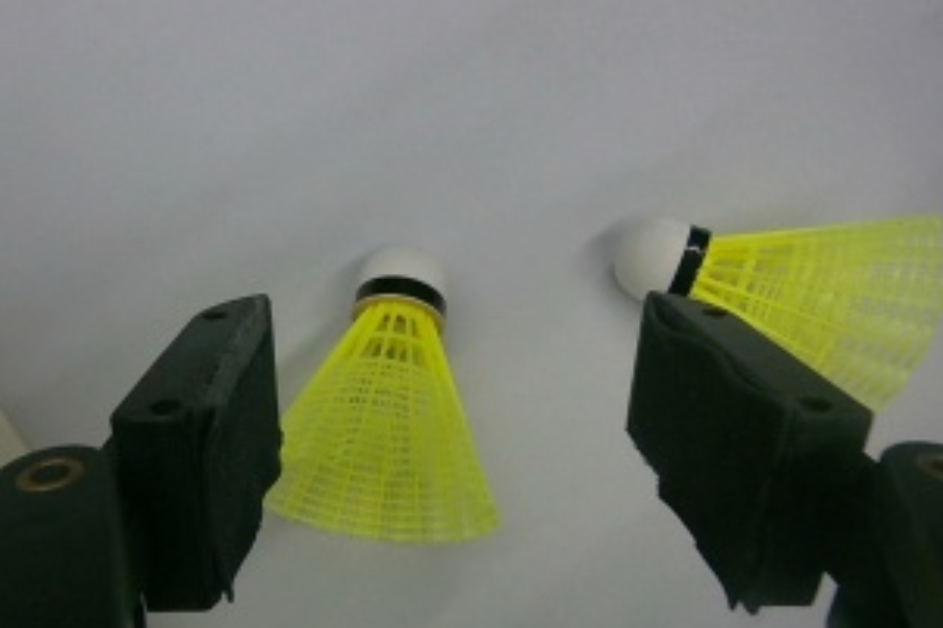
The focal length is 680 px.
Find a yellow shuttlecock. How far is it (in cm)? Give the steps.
Location: (382, 479)
Edges: (382, 254), (382, 538)
Size in the image = 538 - 254 = 284 px
True size ~ 8.2 cm
Distance = focal length * true size / size in the image = 680 * 8.2 / 284 = 19.6 cm
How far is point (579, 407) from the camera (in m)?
0.214
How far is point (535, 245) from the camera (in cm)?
22.2
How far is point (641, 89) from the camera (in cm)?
23.8
